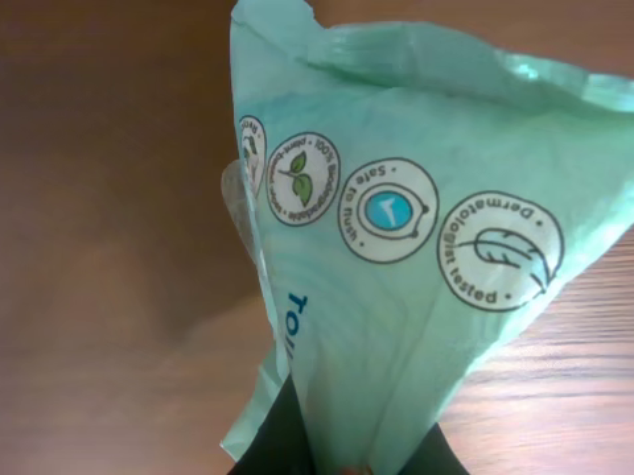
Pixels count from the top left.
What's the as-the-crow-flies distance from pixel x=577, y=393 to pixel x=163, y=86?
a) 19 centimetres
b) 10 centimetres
a)
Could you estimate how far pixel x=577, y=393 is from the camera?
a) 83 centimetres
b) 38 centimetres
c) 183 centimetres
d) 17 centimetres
d)
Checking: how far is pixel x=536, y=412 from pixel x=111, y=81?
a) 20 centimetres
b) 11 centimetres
a)
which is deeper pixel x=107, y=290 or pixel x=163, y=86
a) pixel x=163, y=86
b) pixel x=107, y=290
b)
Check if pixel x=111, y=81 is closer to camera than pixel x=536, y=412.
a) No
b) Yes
b)
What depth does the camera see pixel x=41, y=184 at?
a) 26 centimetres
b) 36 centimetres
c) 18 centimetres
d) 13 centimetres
d)
